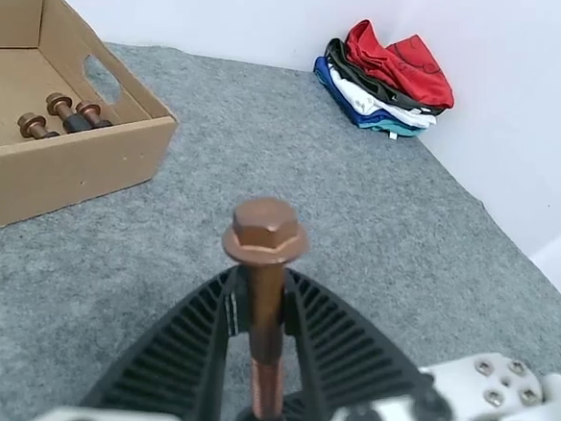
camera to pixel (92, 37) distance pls roughly 37 cm
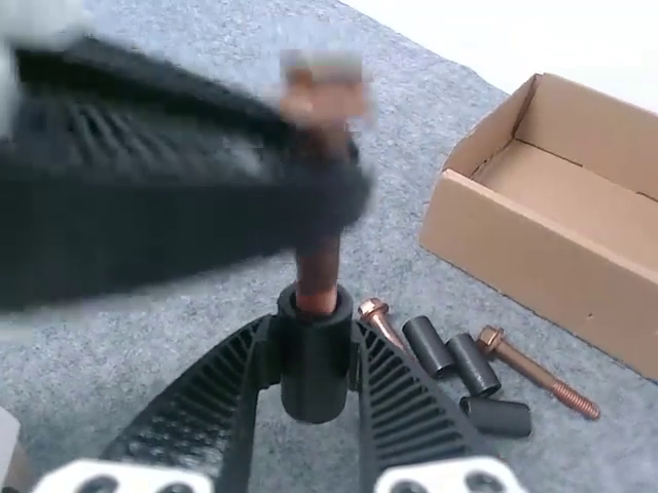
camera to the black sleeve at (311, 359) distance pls roughly 12 cm
